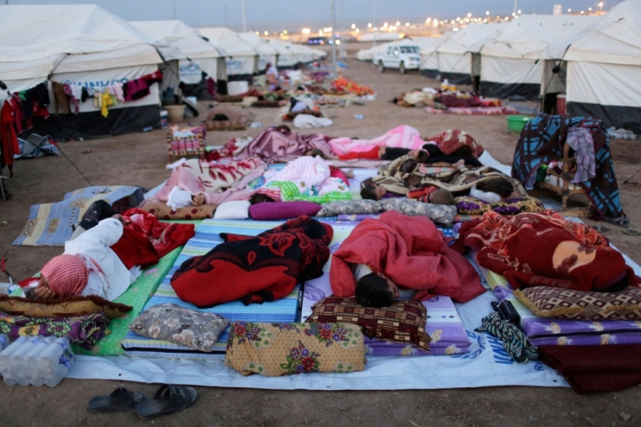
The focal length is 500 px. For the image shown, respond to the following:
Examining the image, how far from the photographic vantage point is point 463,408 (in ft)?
9.27

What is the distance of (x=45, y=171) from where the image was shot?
8391mm

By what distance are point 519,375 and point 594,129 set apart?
3.54m

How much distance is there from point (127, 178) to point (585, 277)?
266 inches

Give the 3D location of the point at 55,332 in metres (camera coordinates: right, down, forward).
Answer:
(-1.70, 0.76, 3.23)

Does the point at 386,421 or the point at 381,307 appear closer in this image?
the point at 386,421

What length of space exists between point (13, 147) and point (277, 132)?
386cm

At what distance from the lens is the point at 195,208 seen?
18.0ft

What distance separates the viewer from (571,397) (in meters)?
2.86

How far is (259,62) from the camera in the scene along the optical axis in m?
25.0

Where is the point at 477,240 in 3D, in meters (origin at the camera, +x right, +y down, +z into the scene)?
(1.35, 0.24, 4.32)

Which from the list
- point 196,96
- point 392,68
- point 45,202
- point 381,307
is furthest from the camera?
point 392,68

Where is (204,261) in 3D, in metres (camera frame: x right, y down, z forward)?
(-0.86, 0.35, 3.74)

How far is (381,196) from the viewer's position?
5.81 m

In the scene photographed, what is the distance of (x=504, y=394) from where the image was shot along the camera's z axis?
9.60 ft

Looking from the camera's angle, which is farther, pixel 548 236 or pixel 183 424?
pixel 548 236

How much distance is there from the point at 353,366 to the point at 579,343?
55.2 inches

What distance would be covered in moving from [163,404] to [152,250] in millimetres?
1821

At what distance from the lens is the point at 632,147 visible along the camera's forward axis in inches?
363

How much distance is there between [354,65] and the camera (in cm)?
4147

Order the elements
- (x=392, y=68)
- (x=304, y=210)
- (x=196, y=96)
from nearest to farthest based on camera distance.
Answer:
(x=304, y=210) → (x=196, y=96) → (x=392, y=68)

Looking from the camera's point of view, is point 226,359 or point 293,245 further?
point 293,245

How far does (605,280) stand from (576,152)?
8.45 ft
